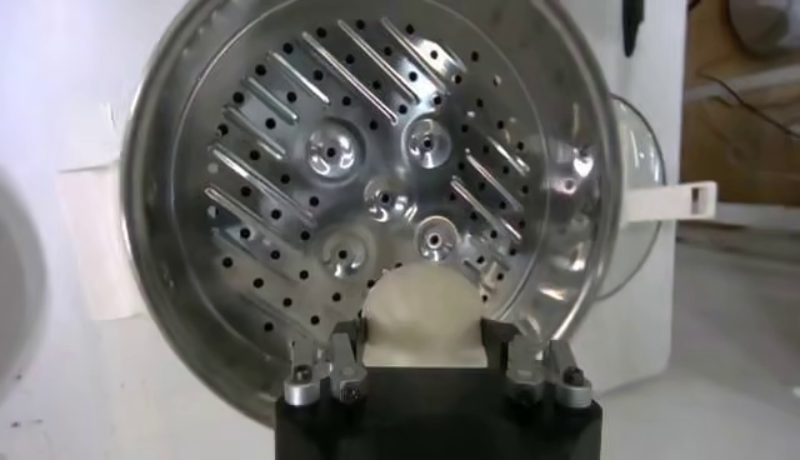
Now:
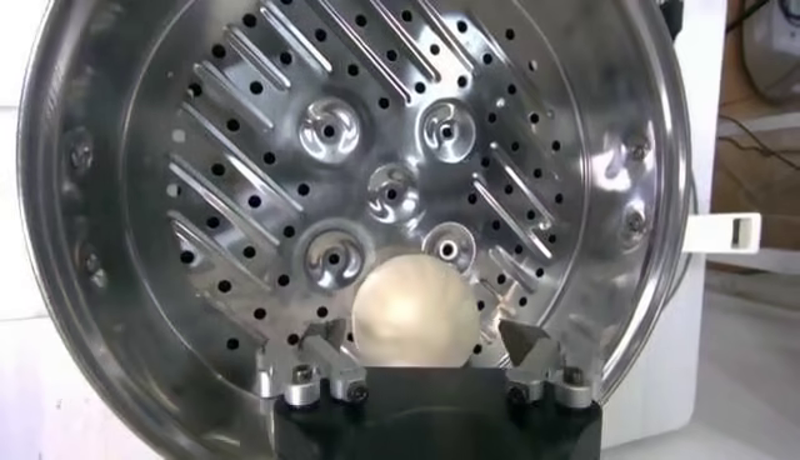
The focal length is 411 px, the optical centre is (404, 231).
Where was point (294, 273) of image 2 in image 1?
[312, 268]
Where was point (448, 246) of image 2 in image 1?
[434, 237]
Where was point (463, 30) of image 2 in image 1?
[435, 57]
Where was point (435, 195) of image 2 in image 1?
[421, 196]
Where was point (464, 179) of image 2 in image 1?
[444, 181]
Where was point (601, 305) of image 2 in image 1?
[565, 274]
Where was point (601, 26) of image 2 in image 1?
[547, 51]
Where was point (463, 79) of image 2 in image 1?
[438, 98]
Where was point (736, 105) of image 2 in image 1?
[721, 64]
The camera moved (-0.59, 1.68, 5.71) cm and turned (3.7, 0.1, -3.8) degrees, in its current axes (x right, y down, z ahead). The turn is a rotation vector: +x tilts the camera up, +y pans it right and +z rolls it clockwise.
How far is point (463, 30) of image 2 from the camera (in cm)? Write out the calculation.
Match in image 1: (435, 57)
Lens distortion: small
Without the rotation = (435, 57) rotated by (-3.7, -0.1, 3.8) degrees = (444, 90)
Parallax in y = 90 − 30 = 60 px
Pixels from centre = 90 − 231 = -141 px
Depth = (focal length × move down − pixels from centre × move ahead) ÷ parallax = (411 × 1.68 − (-141) × 5.71) ÷ 60 = (690.48 − (-805.11)) ÷ 60 = 1495.59 ÷ 60 = 24.9 cm
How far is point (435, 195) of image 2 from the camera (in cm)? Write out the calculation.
Match in image 1: (421, 196)
Lens distortion: small
Without the rotation = (421, 196) rotated by (-3.7, -0.1, 3.8) degrees = (422, 224)
Parallax in y = 224 − 195 = 29 px
Pixels from centre = 224 − 231 = -7 px
Depth = (focal length × move down − pixels from centre × move ahead) ÷ parallax = (411 × 1.68 − (-7) × 5.71) ÷ 29 = (690.48 − (-39.97)) ÷ 29 = 730.45 ÷ 29 = 25.2 cm
